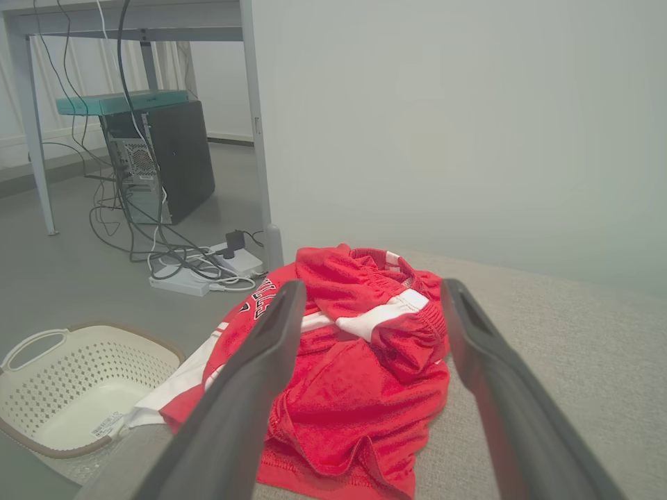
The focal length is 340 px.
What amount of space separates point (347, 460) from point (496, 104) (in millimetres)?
647

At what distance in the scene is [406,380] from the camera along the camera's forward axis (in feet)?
0.815

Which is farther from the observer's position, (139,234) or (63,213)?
(63,213)

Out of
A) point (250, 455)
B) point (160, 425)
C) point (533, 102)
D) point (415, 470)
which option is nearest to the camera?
point (250, 455)

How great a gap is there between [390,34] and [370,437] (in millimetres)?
687

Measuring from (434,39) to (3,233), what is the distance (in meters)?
1.870

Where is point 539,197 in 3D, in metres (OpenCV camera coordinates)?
(0.416, -0.108, 0.644)

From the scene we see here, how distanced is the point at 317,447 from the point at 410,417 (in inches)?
2.58

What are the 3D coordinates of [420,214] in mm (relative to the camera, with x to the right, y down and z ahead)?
(197, -82, 761)

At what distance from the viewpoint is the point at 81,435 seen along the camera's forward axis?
68.0 cm

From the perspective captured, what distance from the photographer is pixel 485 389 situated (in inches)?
2.62

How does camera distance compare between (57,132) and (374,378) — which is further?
(57,132)

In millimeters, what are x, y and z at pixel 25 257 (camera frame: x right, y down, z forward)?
(-1156, 32, 1385)

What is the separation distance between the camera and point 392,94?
0.686 metres

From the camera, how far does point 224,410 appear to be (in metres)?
0.068

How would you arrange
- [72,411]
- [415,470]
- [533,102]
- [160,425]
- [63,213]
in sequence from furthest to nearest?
1. [63,213]
2. [72,411]
3. [533,102]
4. [160,425]
5. [415,470]

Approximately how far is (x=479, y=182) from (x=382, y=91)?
271 millimetres

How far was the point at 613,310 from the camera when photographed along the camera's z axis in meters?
0.360

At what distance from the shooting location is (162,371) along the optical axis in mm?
720

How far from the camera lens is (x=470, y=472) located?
0.210 metres

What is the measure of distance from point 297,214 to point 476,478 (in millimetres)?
755

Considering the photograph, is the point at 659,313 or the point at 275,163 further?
the point at 275,163

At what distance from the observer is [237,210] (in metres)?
1.812
